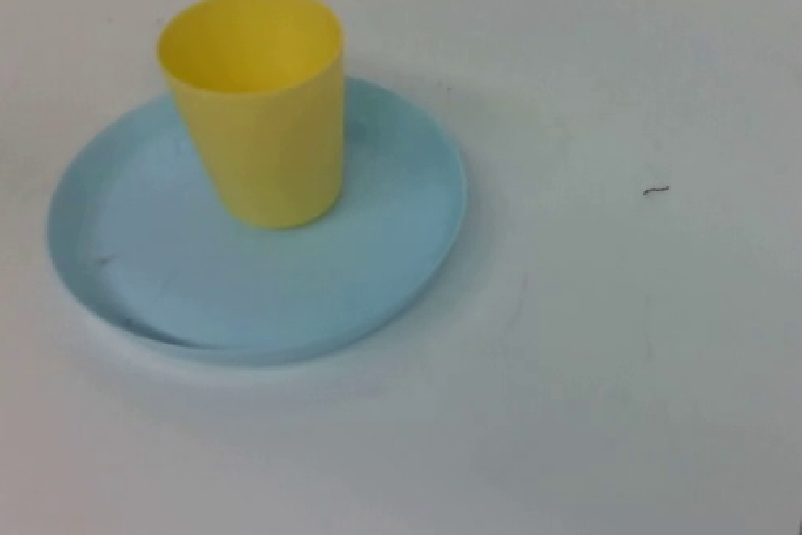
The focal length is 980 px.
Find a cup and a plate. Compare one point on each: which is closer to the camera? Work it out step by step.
Cup: pixel (261, 107), depth ≈ 38.7 cm
Plate: pixel (164, 271), depth ≈ 44.0 cm
Compare the depths: 38.7 < 44.0
Answer: cup
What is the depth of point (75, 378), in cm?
40.6
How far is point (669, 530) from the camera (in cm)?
35.5
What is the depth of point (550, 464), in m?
0.37
